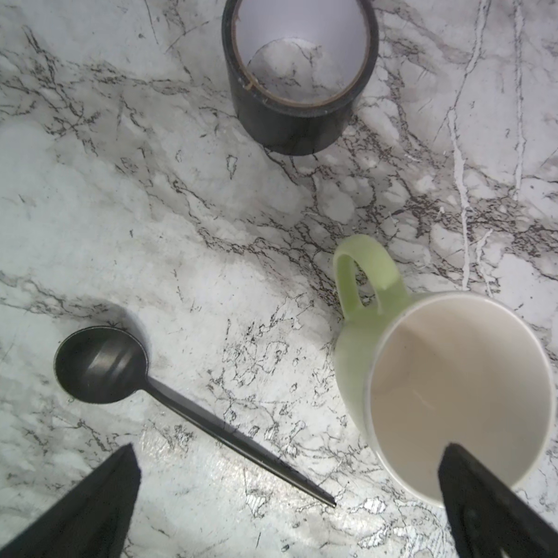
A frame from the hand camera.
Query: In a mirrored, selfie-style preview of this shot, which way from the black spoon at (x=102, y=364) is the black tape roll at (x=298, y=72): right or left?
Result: left
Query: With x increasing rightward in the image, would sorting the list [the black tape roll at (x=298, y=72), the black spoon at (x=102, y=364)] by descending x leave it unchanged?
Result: yes
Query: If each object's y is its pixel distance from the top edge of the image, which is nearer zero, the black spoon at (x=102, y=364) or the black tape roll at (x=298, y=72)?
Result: the black tape roll
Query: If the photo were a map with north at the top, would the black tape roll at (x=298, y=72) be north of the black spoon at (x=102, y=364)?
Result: yes
